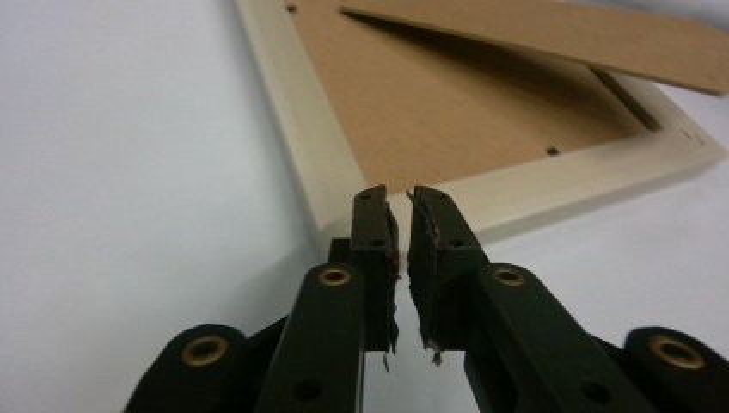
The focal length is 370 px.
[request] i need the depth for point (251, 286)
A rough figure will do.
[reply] The range from the camera to point (251, 286) is 13 cm.
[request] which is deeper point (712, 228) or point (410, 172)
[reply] Of point (712, 228) and point (410, 172), the more distant from the viewpoint is point (712, 228).
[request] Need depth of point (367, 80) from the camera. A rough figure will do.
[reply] Point (367, 80) has a depth from the camera of 18 cm.
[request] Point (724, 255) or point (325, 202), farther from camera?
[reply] Of point (724, 255) and point (325, 202), the one with the larger depth is point (724, 255).
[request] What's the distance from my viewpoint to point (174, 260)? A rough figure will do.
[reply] Along the camera's viewing axis, point (174, 260) is 13 cm out.
